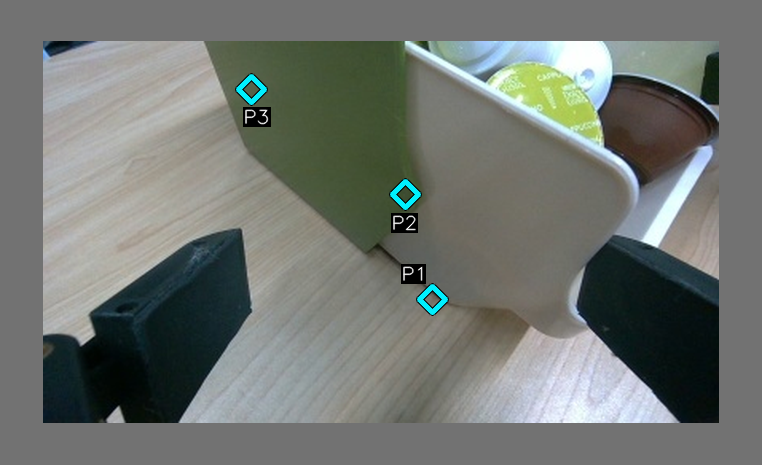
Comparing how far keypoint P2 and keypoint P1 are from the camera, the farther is keypoint P1.
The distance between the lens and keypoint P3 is 17.1 centimeters.
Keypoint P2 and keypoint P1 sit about 6.8 centimeters from each other.
